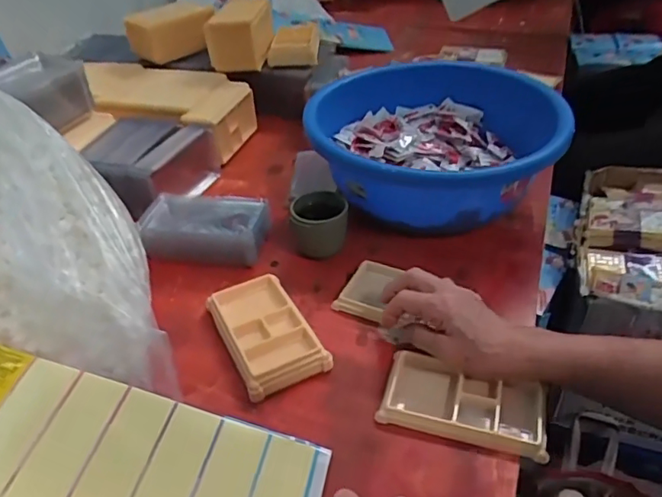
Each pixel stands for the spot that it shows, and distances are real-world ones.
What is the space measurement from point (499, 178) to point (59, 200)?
17.51 inches

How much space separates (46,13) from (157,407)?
54.76 inches

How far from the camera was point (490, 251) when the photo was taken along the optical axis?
644 mm

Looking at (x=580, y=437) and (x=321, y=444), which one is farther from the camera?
(x=580, y=437)

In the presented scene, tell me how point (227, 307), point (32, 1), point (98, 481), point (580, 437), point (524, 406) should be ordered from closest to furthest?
point (98, 481) → point (524, 406) → point (227, 307) → point (580, 437) → point (32, 1)

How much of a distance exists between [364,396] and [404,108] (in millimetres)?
475

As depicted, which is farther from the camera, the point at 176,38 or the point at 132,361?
the point at 176,38

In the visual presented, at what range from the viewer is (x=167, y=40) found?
94.4 centimetres

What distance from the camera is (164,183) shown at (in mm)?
806

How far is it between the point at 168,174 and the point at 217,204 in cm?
16.1

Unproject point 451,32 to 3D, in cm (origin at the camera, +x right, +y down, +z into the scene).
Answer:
(26.9, -48.1, 121.8)

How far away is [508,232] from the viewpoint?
0.679 metres

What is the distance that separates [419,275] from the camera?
51.4 cm

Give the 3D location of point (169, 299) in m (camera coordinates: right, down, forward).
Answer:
(-0.179, 0.056, 0.610)

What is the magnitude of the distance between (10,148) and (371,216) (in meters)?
0.390

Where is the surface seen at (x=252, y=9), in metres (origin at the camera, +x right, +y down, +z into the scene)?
(-0.137, -0.414, 0.948)

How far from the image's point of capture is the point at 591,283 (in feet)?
2.631

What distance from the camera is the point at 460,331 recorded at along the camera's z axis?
46.9 cm

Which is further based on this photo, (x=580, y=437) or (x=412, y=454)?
(x=580, y=437)

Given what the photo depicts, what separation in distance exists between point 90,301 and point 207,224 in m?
0.250

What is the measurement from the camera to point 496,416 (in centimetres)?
47.5

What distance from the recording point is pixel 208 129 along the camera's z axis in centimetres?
77.3

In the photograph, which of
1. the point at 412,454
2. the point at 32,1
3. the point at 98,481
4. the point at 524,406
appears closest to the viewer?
the point at 98,481
